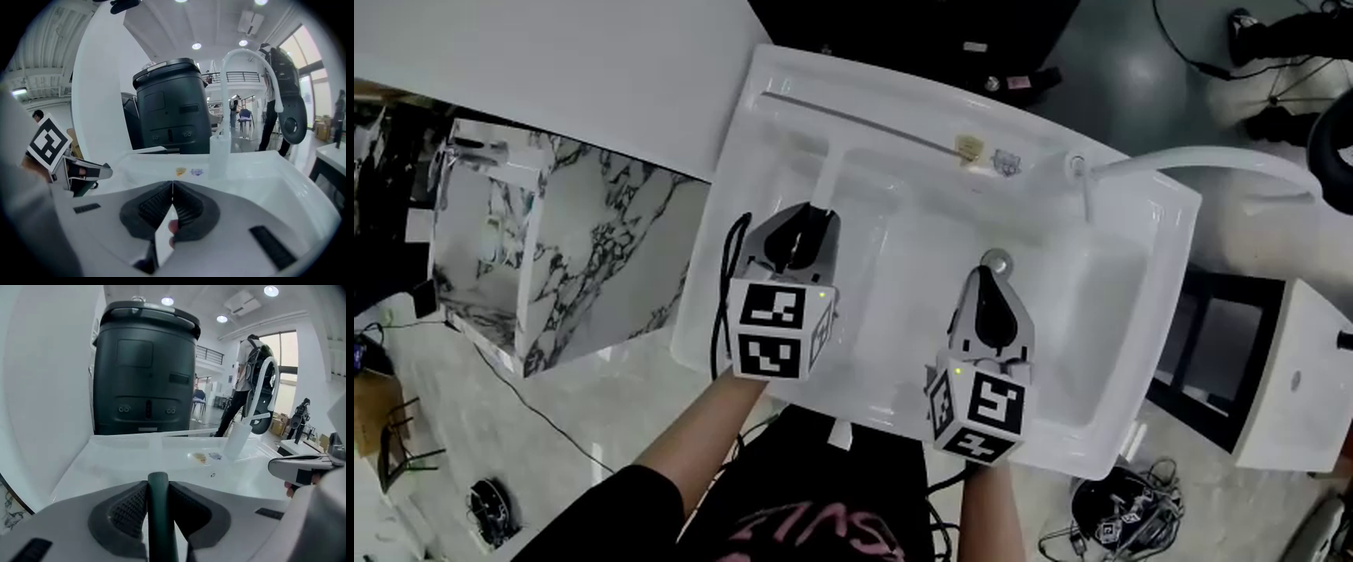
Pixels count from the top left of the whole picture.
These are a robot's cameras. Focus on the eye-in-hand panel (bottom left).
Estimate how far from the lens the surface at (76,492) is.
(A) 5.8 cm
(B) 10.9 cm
(B)
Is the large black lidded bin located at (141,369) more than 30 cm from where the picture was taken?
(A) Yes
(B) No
(A)
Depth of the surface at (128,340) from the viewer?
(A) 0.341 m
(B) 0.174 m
(A)
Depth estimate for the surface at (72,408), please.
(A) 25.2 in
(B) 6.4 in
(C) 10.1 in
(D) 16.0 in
(B)
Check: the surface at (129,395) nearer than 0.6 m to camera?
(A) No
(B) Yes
(B)
